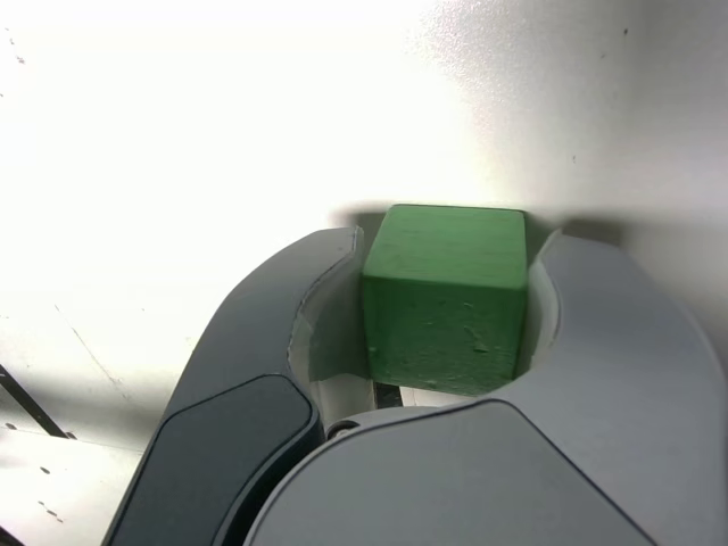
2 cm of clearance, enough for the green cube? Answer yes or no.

No

